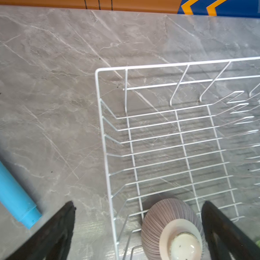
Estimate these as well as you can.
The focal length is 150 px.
Operator: L/R offset to the small striped bowl at pixel (161, 215) from the tips?
Robot: 4.0cm to the right, approximately.
Operator: How far up or down in the gripper frame must the TCP shift to be aligned with the small striped bowl at pixel (161, 215)?
Robot: About 14.8cm down.
Operator: Suppose you drive the end effector forward by 20cm. Would you still come up short of the small striped bowl at pixel (161, 215)? Answer yes or no.
Robot: no
